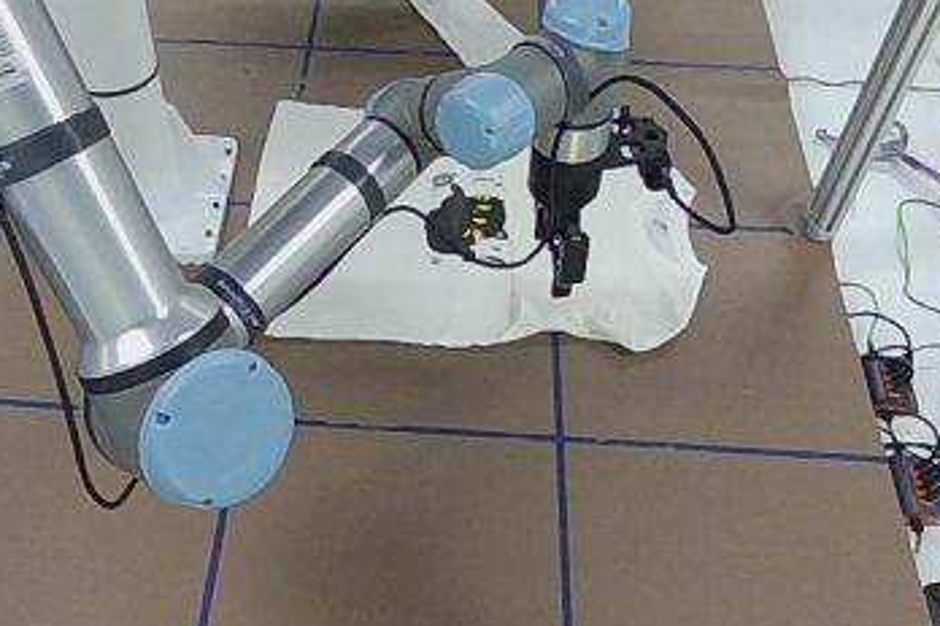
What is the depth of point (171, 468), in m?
0.682
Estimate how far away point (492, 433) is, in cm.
123.8
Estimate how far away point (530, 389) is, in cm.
127.7
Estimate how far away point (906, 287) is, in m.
1.526
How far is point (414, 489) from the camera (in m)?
1.190
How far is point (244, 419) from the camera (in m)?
0.704
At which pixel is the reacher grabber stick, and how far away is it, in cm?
(898, 147), 170.0 cm
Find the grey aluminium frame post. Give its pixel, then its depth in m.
(908, 55), 1.185 m
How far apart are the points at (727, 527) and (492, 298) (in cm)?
43.9
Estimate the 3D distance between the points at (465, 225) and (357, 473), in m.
0.461
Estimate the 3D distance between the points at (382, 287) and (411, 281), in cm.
4.2
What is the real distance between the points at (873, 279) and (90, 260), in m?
1.303
